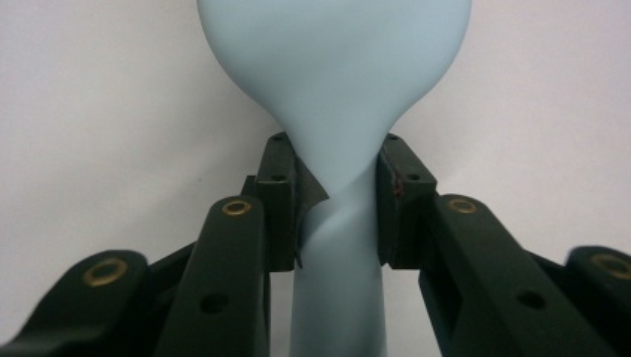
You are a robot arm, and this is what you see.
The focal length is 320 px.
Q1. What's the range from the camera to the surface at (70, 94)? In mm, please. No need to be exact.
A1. 143mm

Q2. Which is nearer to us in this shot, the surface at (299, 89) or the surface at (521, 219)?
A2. the surface at (299, 89)

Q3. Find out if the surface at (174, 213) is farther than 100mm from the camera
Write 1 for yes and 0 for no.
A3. 1

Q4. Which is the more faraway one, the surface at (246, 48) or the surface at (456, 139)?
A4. the surface at (456, 139)

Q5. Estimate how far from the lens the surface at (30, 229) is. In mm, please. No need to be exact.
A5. 131mm

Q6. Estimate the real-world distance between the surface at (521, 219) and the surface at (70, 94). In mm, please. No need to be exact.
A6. 210mm

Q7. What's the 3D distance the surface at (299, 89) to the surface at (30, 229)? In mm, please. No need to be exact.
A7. 132mm

